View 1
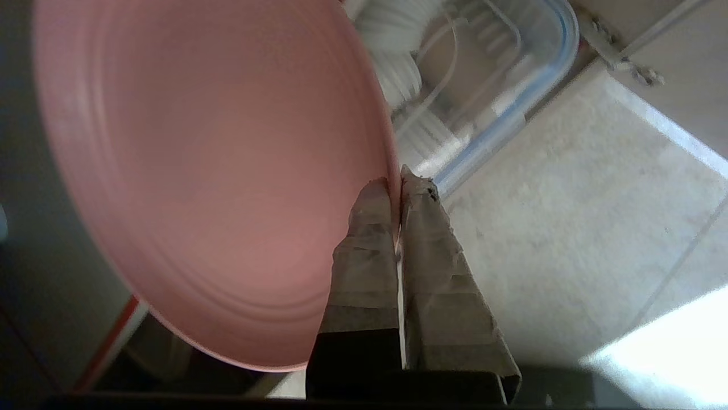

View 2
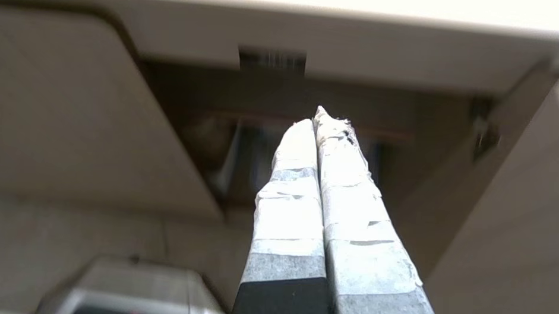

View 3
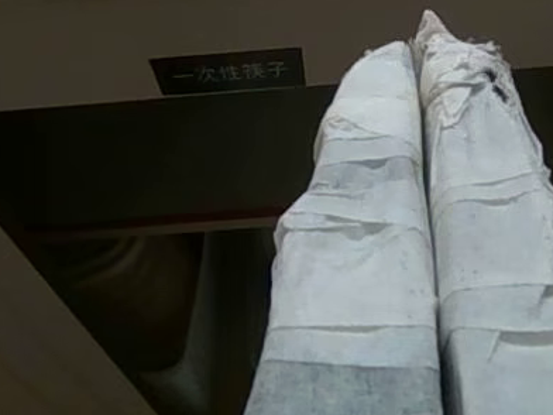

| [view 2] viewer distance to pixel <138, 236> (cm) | 116.7 |
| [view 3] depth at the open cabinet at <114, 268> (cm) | 87.3 |
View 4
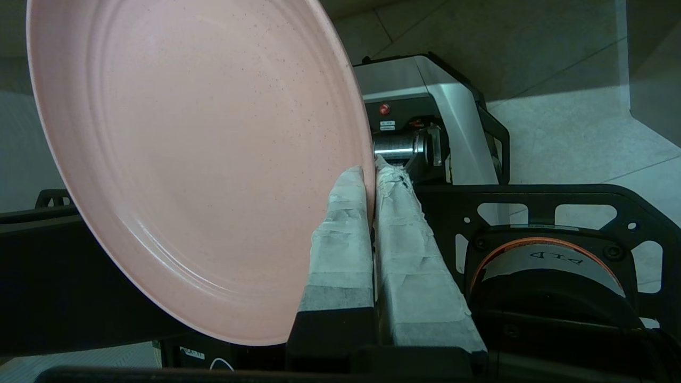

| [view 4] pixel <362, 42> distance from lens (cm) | 113.7 |
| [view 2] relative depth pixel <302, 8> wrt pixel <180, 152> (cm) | -32.8 |
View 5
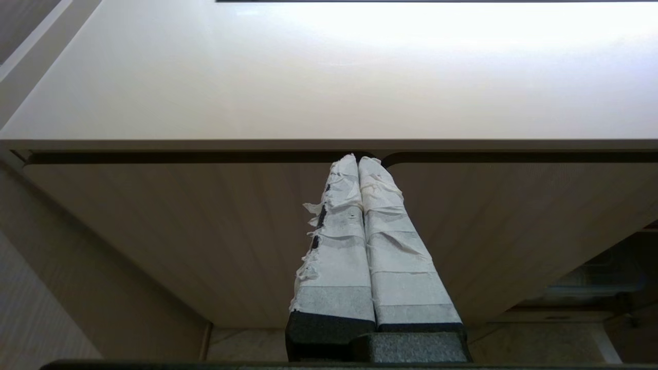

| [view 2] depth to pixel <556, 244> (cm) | 31.1 |
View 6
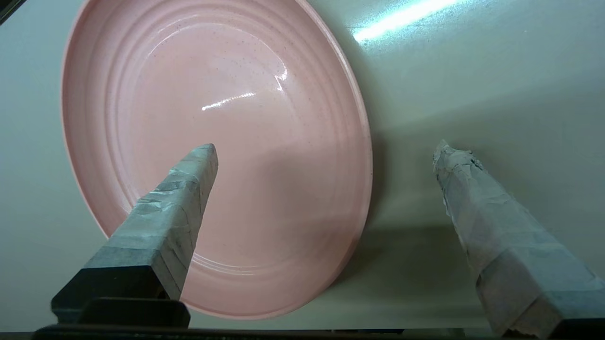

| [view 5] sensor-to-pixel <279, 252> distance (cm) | 55.5 |
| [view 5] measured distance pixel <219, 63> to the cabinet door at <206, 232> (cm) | 24.1 |
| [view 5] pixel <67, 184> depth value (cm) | 39.2 |
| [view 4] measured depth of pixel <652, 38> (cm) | 66.0 |
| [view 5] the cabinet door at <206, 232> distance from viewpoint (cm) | 49.2 |
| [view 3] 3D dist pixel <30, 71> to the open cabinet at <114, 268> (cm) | 49.6 |
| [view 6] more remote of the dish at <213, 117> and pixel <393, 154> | dish at <213, 117> |
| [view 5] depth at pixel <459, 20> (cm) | 44.4 |
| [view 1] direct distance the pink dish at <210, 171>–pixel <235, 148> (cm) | 2.1 |
